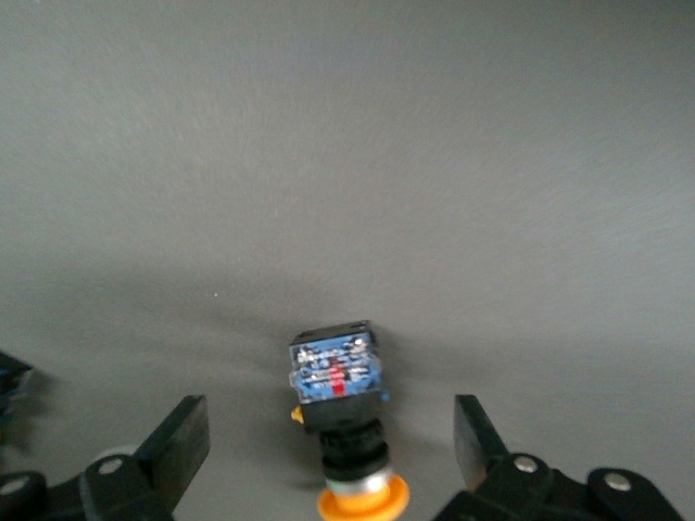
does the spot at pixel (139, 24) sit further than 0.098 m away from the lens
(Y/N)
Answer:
Y
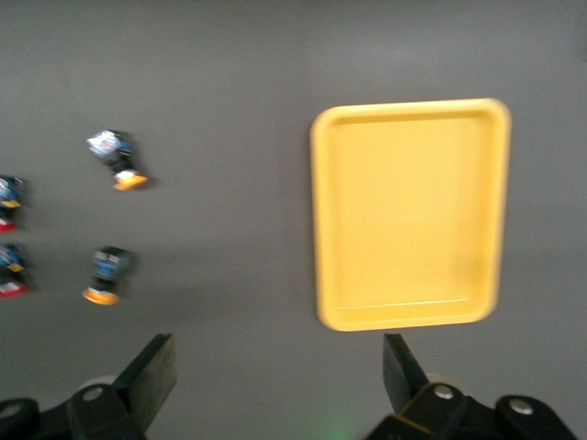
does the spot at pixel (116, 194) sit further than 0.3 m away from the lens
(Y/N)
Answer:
Y
